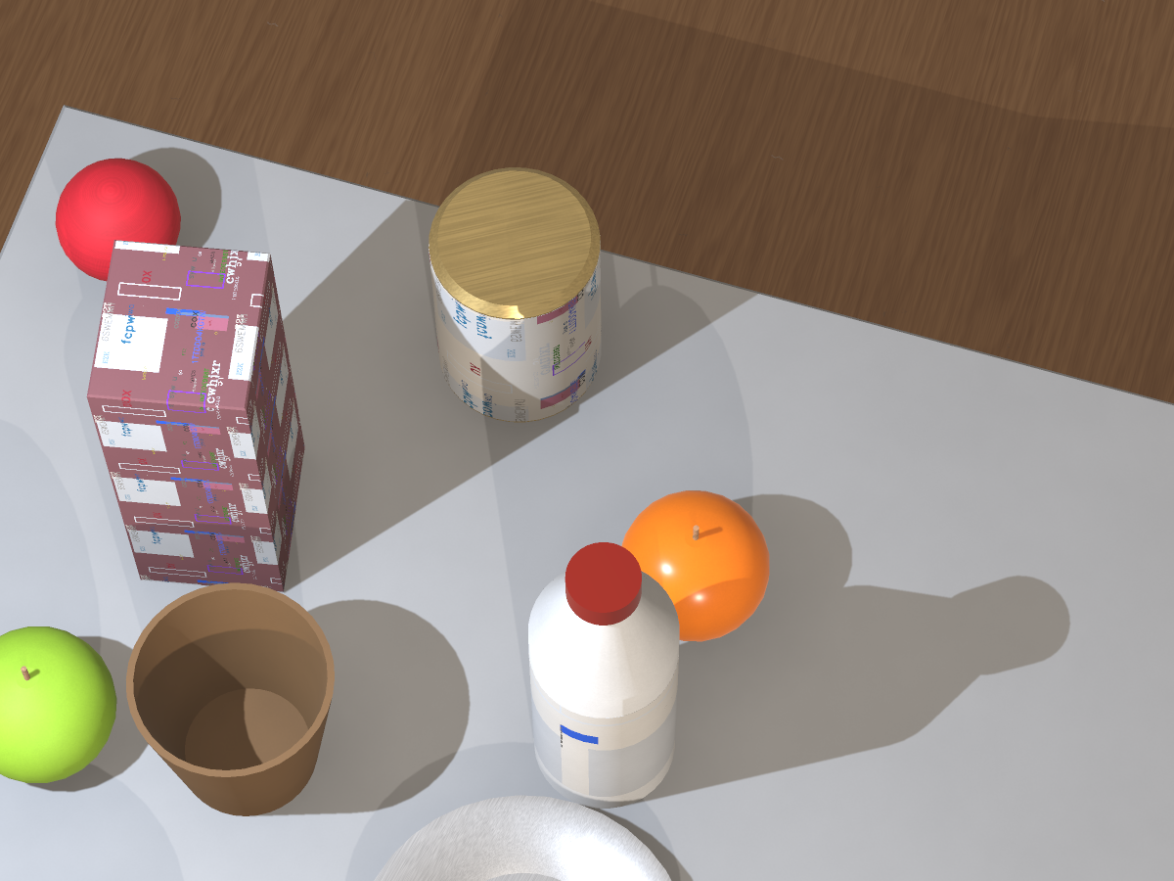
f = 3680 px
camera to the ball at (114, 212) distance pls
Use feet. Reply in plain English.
About 5.4 feet.
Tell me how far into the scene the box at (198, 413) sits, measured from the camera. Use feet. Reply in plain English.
Maybe 4.8 feet.
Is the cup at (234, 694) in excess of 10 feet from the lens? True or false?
False
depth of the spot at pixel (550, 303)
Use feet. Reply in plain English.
The camera is 5.2 feet from the spot at pixel (550, 303).
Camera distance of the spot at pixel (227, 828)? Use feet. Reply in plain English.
Approximately 5.2 feet.
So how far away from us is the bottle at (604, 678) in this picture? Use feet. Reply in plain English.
Depth: 4.8 feet.
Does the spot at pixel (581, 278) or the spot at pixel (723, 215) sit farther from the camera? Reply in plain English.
The more distant is the spot at pixel (723, 215).
